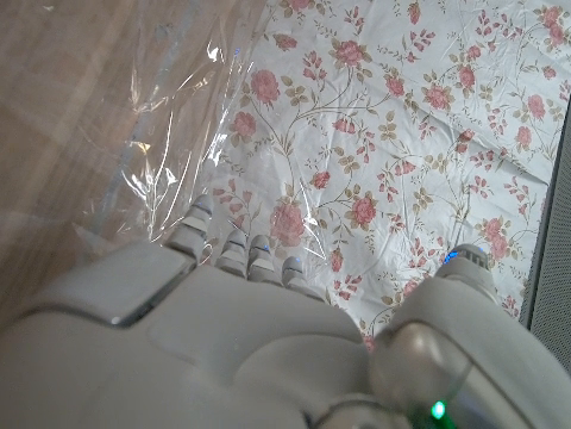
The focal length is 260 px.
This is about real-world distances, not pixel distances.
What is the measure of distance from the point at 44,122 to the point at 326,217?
1.631 ft

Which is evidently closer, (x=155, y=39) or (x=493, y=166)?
(x=155, y=39)

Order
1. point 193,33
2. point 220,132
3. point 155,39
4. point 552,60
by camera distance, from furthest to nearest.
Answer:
point 552,60 > point 220,132 > point 193,33 > point 155,39

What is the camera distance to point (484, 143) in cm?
66.9

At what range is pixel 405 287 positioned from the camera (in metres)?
0.592

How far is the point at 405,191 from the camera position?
62.9 centimetres

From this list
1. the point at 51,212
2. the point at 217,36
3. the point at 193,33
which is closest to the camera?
the point at 51,212

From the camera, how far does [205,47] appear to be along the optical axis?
1.107 ft

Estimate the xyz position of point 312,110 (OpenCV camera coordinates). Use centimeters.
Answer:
(6.2, -21.6, 59.9)

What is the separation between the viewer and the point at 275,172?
1.887 ft

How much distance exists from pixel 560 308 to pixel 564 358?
189mm

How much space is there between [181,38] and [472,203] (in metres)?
0.710

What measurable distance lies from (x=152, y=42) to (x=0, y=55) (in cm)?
12.4

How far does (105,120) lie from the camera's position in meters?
0.201

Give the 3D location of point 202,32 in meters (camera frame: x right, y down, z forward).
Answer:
(-0.096, -0.196, 0.322)

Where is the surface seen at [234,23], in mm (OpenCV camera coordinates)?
(-77, -273, 424)

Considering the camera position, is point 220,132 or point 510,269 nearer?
point 220,132

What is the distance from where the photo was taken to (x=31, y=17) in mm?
129

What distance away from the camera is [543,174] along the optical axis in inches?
27.27

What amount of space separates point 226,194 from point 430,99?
1.770 ft

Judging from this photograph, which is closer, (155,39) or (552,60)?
(155,39)

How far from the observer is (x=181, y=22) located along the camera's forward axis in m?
0.260

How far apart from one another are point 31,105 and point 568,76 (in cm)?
114.1
